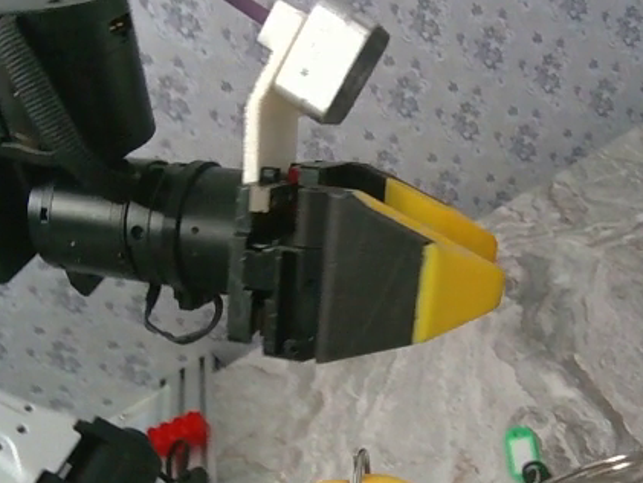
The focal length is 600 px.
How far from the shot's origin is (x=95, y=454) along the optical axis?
43.8 cm

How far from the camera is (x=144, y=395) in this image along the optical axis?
2.558 ft

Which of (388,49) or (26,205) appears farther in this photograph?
(388,49)

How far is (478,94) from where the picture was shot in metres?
0.730

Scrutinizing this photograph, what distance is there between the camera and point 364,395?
1.844 feet

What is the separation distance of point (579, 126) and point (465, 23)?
209 millimetres

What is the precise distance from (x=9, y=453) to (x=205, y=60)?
0.432 meters

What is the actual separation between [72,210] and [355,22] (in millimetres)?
140

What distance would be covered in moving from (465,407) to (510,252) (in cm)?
21.3

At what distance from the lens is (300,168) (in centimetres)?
24.5

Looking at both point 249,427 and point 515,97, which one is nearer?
point 249,427

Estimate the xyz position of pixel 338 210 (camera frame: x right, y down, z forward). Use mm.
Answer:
(6, -10, 197)

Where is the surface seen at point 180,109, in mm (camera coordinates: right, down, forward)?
(-153, -144, 673)

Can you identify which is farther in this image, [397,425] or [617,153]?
[617,153]

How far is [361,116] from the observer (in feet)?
2.342

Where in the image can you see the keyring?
(358, 465)

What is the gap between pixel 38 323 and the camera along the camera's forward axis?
727 millimetres

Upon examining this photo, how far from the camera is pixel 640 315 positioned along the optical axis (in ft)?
1.548
